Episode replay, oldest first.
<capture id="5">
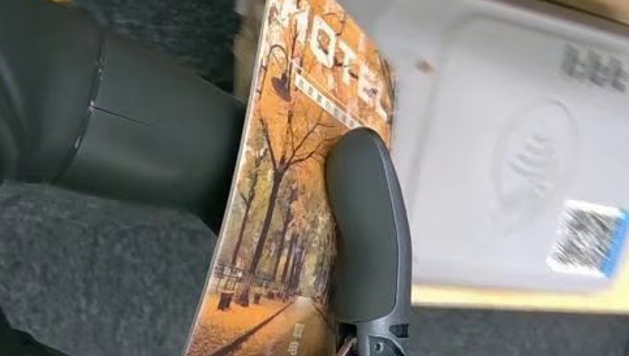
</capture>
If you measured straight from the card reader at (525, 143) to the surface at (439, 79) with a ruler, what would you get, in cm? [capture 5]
Looks like 3.4 cm.

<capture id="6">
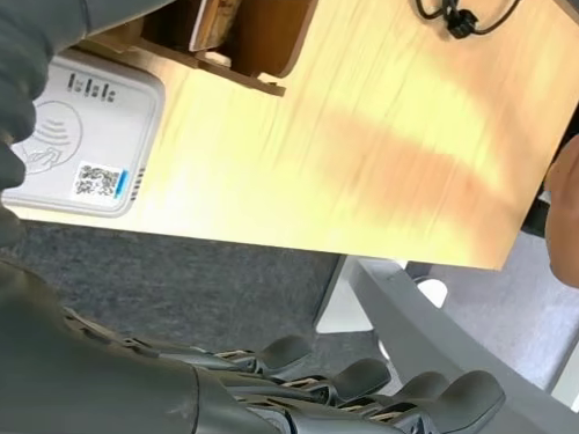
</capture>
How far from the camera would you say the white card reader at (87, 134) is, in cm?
Roughly 28.2 cm from the viewpoint.

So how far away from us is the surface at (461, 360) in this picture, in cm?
That's 133.3 cm.

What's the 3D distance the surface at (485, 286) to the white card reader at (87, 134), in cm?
That's roughly 230.8 cm.

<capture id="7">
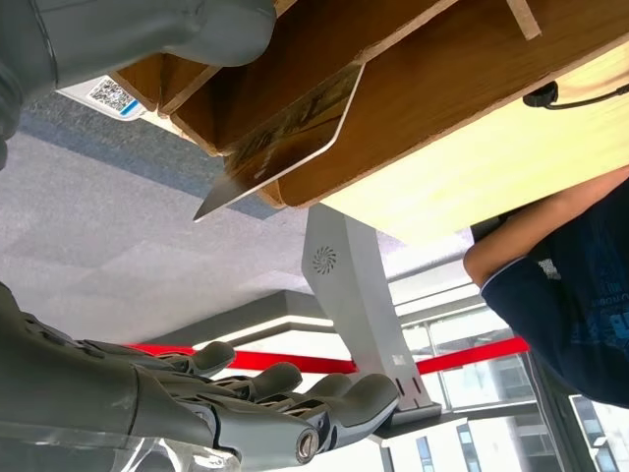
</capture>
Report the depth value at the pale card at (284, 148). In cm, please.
Approximately 11.9 cm.

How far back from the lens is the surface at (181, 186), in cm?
Close to 196.2 cm.

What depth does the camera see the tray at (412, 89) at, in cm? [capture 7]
Its depth is about 14.4 cm.

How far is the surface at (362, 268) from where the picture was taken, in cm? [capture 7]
Depth: 143.5 cm.

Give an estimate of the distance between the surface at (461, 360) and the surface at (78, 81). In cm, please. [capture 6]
Just about 130.1 cm.

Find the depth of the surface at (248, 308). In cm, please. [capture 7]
I'd say 403.2 cm.

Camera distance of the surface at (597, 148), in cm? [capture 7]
The camera is 48.1 cm from the surface at (597, 148).

